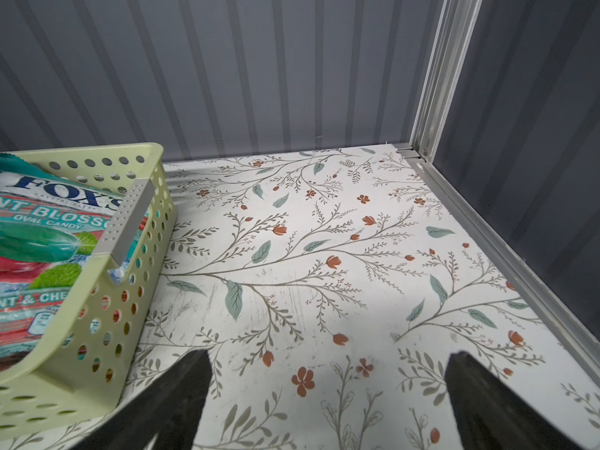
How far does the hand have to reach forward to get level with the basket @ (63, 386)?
Looking down the gripper's axis, the fingertips are behind the basket by 1.7 cm.
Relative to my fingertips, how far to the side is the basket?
The sideways correction needed to align the end effector with the basket is 13.9 cm left.
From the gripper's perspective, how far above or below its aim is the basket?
In the wrist camera image, the vertical offset of the basket from the gripper's pointing line is 4.2 cm down.
